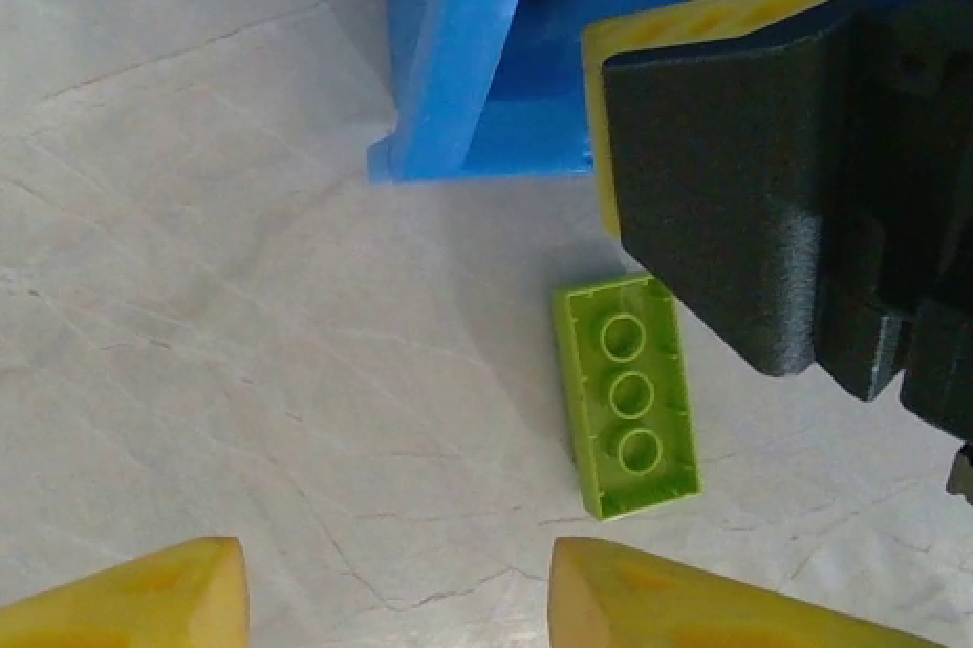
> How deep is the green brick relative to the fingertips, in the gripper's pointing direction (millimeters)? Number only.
125
